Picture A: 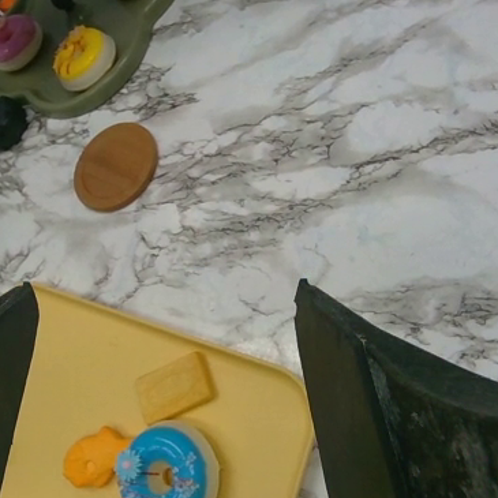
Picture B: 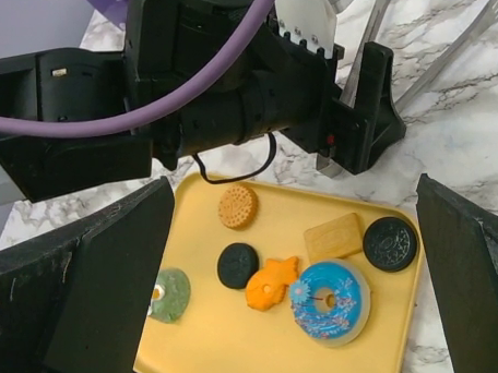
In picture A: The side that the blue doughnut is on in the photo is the left.
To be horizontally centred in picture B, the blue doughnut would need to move left.
